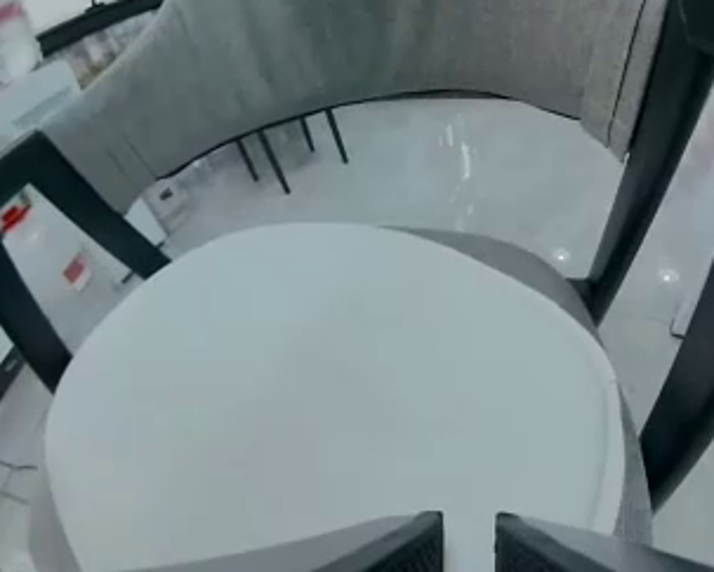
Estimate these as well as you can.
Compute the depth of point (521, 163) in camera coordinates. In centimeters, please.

From the viewpoint of this photo, point (521, 163) is 129.0 centimeters away.

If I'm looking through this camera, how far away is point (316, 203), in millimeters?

The camera sees point (316, 203) at a depth of 1474 millimeters.

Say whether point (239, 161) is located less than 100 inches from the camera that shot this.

Yes

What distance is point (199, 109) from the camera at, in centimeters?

The depth of point (199, 109) is 36.6 centimeters.

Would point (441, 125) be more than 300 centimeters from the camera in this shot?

No

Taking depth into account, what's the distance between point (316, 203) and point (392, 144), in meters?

Measured point to point, point (316, 203) and point (392, 144) are 0.516 meters apart.

